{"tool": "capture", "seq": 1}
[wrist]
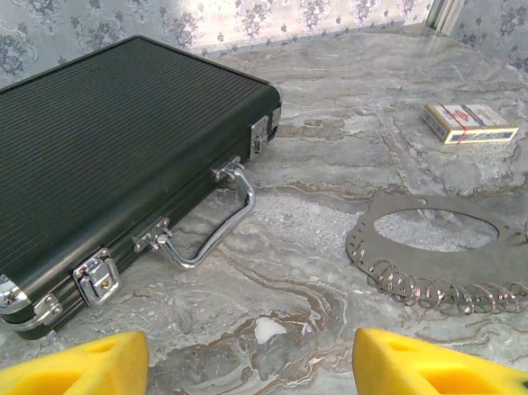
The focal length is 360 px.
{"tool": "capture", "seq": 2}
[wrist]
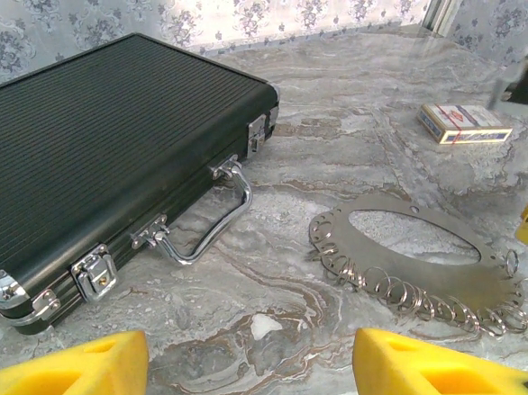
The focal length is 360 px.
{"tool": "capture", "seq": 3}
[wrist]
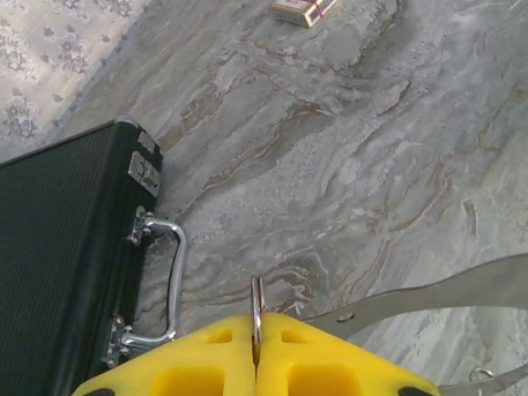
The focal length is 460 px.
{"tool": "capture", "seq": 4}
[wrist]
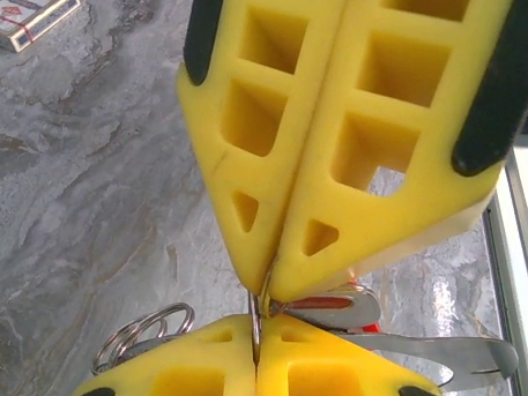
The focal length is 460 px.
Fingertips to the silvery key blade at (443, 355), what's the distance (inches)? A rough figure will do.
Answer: ~2 inches.
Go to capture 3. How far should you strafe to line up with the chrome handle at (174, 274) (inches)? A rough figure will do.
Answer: Left: 2 inches.
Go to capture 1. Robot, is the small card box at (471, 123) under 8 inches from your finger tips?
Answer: Nope.
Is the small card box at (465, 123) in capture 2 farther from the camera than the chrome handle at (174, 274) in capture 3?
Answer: Yep.
